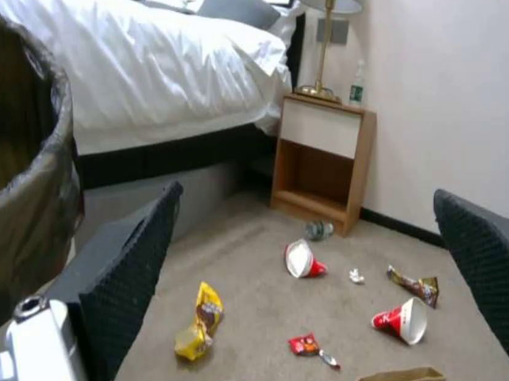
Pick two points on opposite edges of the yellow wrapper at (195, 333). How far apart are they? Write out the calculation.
Real size ≈ 15.8 cm
Edge pixels: (185, 356), (216, 292)
Size in pixels = sqrt((216 - 185)^2 + (356 - 292)^2) = 71 px
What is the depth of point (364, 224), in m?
1.500
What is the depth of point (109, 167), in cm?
75.4
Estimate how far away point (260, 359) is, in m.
0.648
